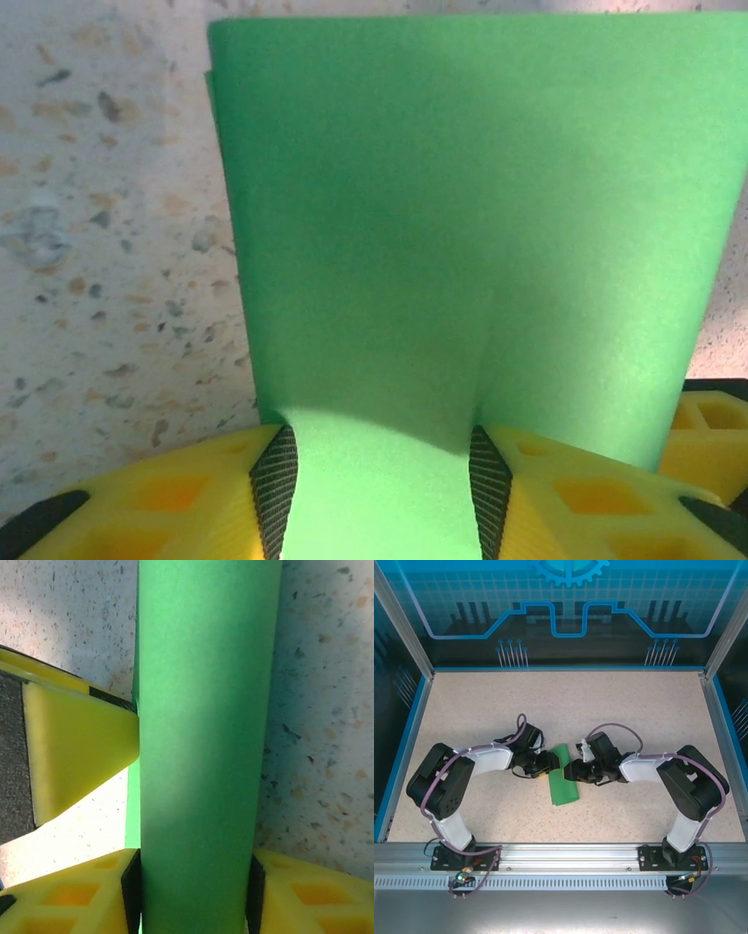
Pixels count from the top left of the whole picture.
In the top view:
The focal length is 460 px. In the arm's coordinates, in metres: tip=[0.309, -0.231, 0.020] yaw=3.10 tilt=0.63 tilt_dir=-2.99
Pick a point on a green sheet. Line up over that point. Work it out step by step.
Green sheet: at (467, 211)
Going straight down, the gripper lands at: (363, 430)
Error right in the picture: about 0.020 m
Error up in the picture: about 0.047 m
Picture right, in the arm's axes = (cos(yaw), sin(yaw)) = (cos(3.10), sin(3.10)) = (-0.999, 0.042)
Picture up, in the arm's axes = (-sin(yaw), cos(yaw)) = (-0.042, -0.999)
Move = error right * picture right + error up * picture up = 0.020 * (-0.999, 0.042) + 0.047 * (-0.042, -0.999) = (-0.022, -0.046) m
Goal = tip + move = (0.309, -0.231) + (-0.022, -0.046) = (0.287, -0.277) m
Distance to move = sqrt((-0.022)^2 + (-0.046)^2) = 0.051 m
Lined up before the move (within 0.02 m)? 0.051 >= 0.02, so no
